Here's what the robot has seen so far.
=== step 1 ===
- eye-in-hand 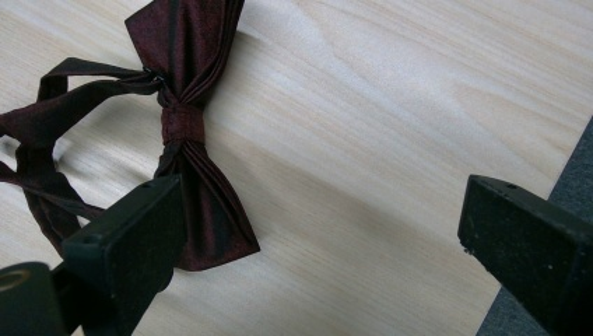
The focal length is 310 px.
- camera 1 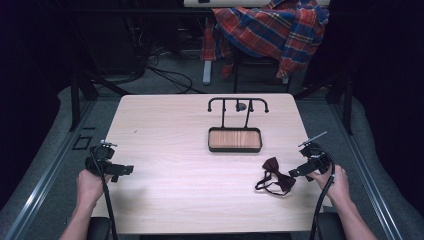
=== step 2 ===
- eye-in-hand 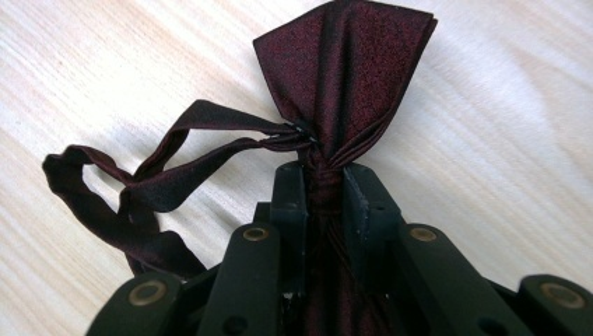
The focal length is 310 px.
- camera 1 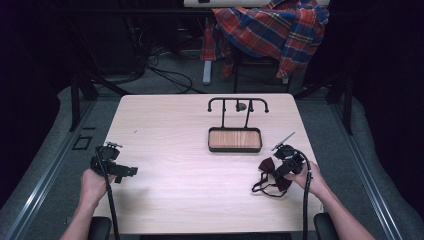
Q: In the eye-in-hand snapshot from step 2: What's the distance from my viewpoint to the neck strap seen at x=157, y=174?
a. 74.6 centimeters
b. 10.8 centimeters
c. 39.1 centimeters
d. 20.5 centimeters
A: b
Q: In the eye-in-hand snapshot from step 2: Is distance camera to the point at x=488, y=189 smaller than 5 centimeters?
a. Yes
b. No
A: b
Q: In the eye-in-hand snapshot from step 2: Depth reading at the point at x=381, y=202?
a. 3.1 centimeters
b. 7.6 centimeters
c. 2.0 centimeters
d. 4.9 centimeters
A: b
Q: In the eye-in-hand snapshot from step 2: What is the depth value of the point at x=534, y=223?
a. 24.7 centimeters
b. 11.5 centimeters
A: b
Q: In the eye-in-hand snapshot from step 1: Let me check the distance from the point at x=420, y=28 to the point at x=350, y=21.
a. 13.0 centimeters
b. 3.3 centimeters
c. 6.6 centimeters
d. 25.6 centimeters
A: b
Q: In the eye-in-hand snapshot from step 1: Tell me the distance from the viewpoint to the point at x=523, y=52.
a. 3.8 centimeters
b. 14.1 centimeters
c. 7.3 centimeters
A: b
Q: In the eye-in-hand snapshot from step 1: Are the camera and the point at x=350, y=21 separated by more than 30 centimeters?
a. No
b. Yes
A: a
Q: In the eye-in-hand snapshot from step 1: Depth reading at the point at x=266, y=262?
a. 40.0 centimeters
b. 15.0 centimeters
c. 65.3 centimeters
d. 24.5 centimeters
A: b
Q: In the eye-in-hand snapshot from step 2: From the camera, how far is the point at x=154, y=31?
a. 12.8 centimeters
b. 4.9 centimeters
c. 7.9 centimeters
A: a
